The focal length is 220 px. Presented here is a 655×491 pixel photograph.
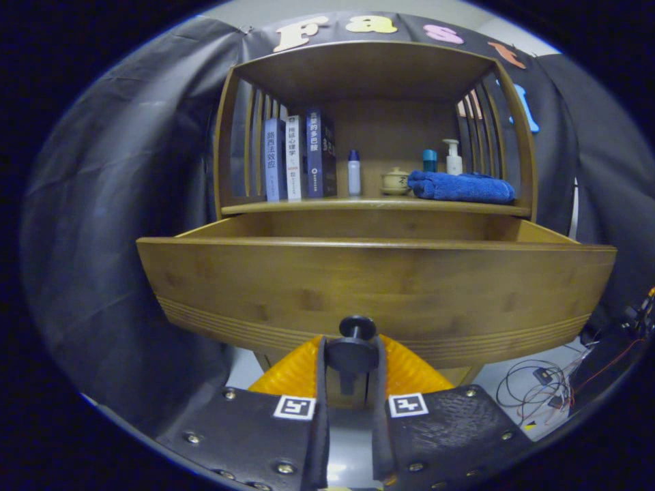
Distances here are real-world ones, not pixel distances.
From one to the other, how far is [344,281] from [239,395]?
0.322ft

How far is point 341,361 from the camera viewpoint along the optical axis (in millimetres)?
115

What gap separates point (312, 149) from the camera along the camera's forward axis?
480 mm

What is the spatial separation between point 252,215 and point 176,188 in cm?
45.0

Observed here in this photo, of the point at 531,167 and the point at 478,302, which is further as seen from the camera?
the point at 531,167

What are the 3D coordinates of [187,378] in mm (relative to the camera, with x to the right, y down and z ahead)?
(-585, 591, 597)

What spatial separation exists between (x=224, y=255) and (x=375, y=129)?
61.8cm

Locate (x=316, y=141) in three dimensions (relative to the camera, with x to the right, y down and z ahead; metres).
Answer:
(-0.031, -0.280, 0.472)

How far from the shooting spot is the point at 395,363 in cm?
9.9

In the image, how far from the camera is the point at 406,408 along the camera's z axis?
0.055 meters

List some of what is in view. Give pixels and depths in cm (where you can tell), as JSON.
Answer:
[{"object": "blue cap", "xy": [354, 155], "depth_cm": 53.3}, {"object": "pale floor", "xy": [497, 372], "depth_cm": 48.5}, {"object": "dark round knob", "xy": [355, 344], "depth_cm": 11.3}, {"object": "countertop", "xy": [320, 205], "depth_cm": 32.7}, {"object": "wooden cabinet", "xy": [374, 68]}, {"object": "teal-capped bottle", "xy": [430, 159], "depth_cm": 48.2}]

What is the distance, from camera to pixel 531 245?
0.105 metres

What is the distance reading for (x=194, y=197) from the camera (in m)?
0.685

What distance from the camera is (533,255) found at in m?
0.102

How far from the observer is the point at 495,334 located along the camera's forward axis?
12.5cm

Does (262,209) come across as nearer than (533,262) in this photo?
No

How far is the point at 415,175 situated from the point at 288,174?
0.289 metres
